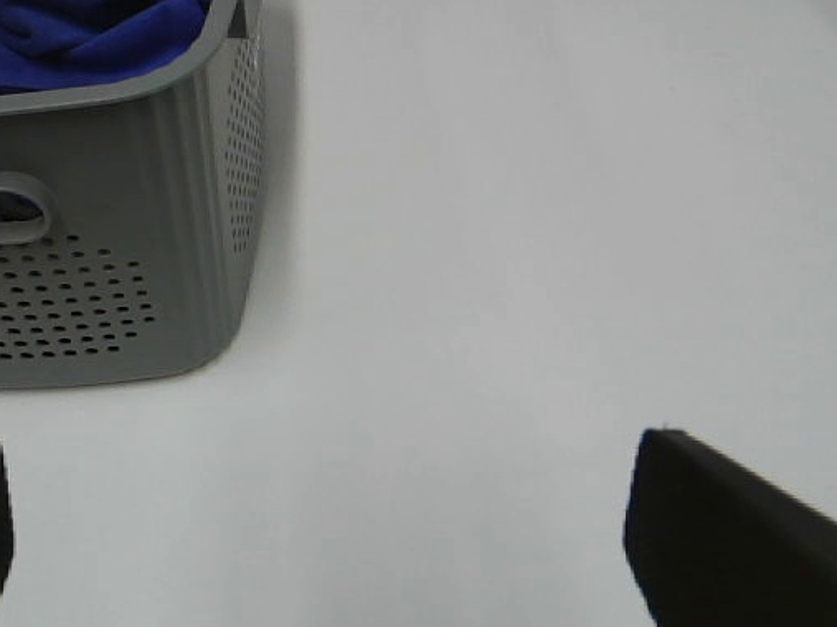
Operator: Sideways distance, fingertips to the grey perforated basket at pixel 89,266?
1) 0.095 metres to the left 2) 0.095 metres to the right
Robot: 1
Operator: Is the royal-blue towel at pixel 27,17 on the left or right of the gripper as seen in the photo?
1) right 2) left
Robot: 2
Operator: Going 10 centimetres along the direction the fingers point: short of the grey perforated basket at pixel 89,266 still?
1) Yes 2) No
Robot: 1
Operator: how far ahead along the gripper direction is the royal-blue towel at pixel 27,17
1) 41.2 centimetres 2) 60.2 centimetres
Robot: 1
